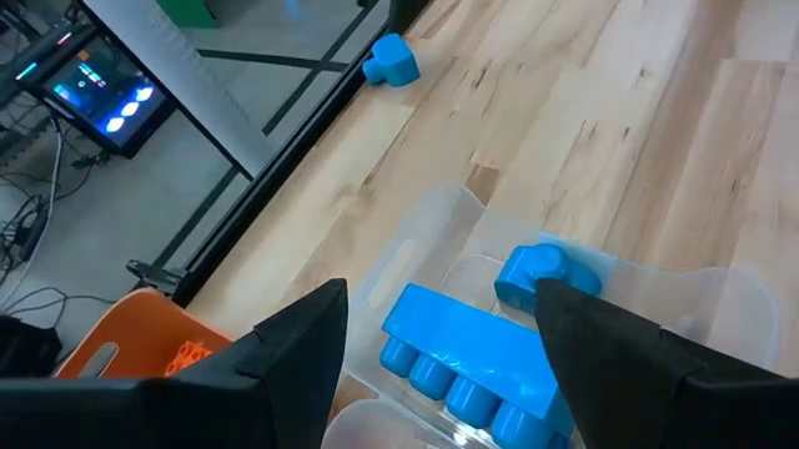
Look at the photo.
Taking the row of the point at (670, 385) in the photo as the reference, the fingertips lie above it.
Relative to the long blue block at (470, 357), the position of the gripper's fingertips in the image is higher.
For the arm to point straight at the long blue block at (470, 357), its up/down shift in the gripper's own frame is 3.4 in down.
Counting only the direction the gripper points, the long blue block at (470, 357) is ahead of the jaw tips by 3.5 in.
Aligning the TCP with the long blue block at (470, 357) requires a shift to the right.
